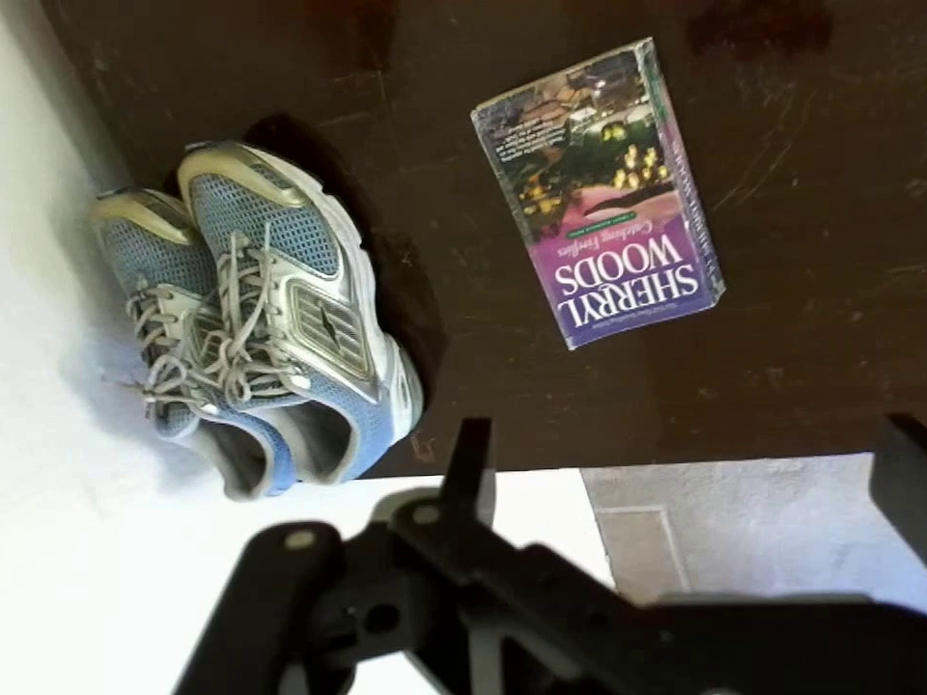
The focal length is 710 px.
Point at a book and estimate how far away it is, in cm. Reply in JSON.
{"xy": [578, 133], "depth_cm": 42.9}
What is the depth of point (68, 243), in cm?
56.2
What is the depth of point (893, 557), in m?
1.642
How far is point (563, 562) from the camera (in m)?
0.095
